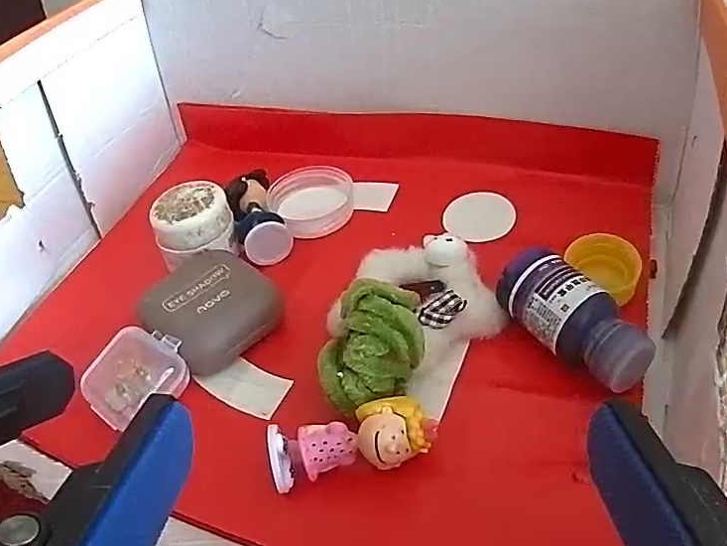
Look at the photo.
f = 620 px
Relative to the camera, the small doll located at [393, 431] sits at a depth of 0.168 meters.
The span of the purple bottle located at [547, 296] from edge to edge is 0.026 meters.
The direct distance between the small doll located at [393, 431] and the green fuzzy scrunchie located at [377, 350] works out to 0.026 meters.
